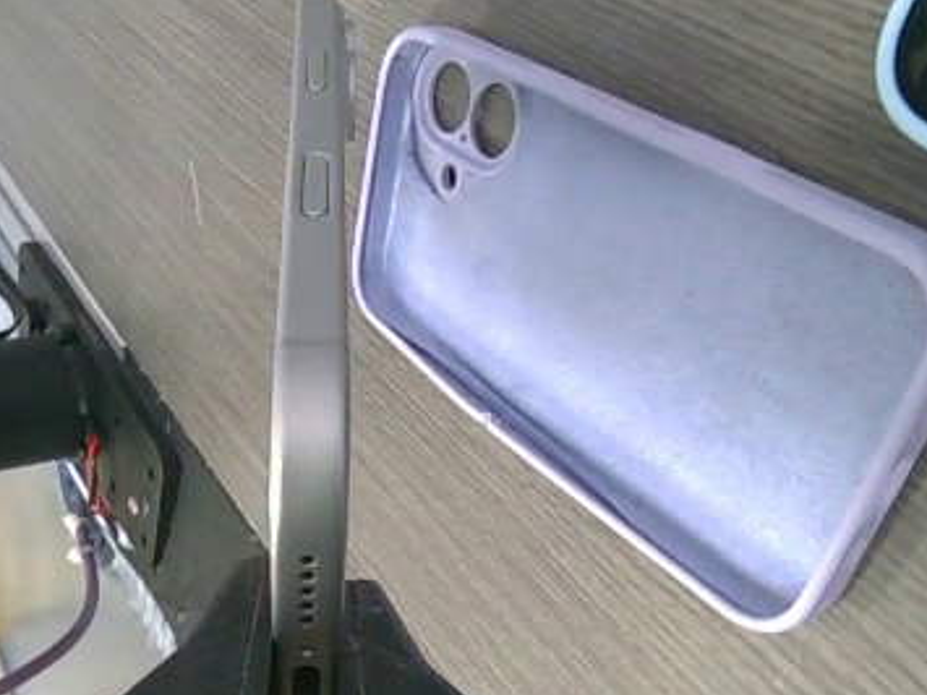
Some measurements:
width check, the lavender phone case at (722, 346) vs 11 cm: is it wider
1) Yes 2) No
2
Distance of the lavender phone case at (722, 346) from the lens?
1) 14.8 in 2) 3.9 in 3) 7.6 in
3
